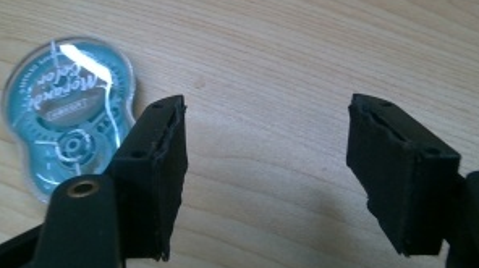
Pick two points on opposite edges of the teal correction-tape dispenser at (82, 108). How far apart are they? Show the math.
Real span ≈ 4.6 cm
Endpoints: (15, 133), (133, 90)
Span in pixels = √((133 − 15)² + (133 − 90)²) = 126 px
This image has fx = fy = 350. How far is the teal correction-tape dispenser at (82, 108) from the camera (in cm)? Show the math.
Distance = focal length × real span ÷ span in pixels = 350 × 4.6 ÷ 126 = 12.8 cm
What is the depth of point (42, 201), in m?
0.120
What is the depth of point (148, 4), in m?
0.176
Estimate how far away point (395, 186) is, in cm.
7.5
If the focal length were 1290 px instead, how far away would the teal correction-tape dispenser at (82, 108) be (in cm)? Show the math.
Distance = focal length × real span ÷ span in pixels = 1290 × 4.6 ÷ 126 = 47.1 cm
